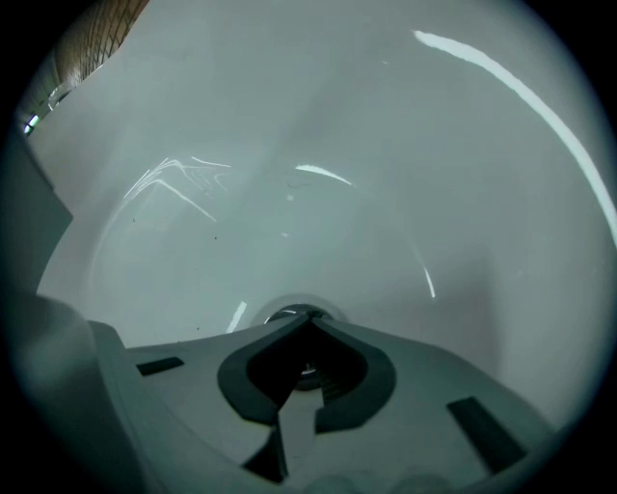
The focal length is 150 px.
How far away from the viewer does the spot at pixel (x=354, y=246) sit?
about 141 mm
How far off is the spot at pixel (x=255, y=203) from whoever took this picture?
about 162 mm
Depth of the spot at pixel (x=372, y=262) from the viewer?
about 136 mm
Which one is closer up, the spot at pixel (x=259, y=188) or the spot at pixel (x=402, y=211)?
the spot at pixel (x=402, y=211)
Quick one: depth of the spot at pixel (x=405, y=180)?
about 122 mm
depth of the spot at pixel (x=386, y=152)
about 126 mm
